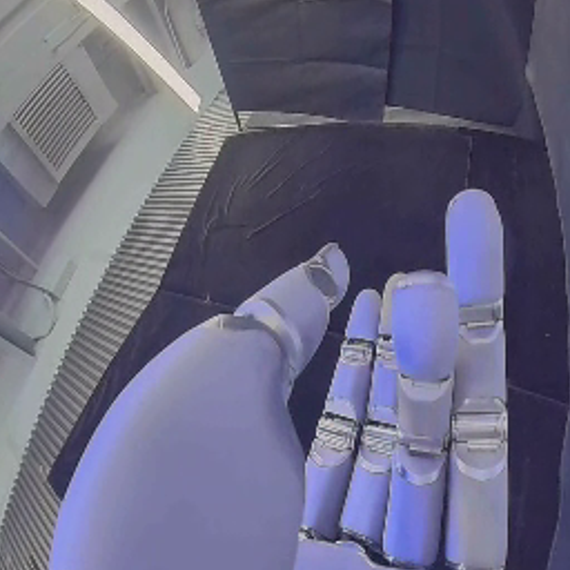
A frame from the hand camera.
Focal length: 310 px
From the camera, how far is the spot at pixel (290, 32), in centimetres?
Along the camera's viewing axis, the spot at pixel (290, 32) is 90.0 centimetres out.
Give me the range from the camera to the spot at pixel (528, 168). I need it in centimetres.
Relative to the camera, the spot at pixel (528, 168) sits at a depth of 74.6 centimetres.
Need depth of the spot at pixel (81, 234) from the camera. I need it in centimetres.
The z-distance from the camera to the spot at pixel (81, 234) is 149.4 centimetres.
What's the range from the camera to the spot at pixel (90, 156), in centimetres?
In this image, the depth of the spot at pixel (90, 156) is roughly 169.1 centimetres.
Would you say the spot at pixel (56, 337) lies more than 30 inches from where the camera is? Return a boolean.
True
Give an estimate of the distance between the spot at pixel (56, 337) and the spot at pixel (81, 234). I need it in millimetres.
The 3D distance between the spot at pixel (56, 337) and the spot at pixel (81, 234) comes to 482 millimetres.
